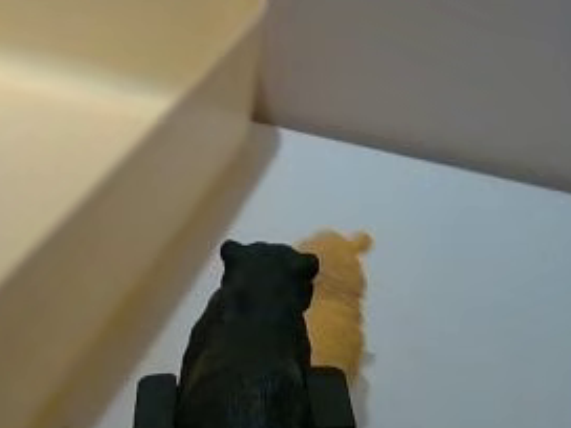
Relative to the camera, the point at (219, 343) sits at a depth of 16.4 cm.
The point at (108, 74) lies at roughly 46.0 cm from the camera.
The estimated depth of the point at (305, 410) from the camera is 15.7 cm.
In camera coordinates, the black toy located at (252, 393) has a depth of 15.4 cm.
The range offset of the point at (51, 101) beyond the point at (301, 236) is 7.5 cm.
In this photo, of the point at (116, 349) and the point at (276, 57), the more distant one is the point at (276, 57).
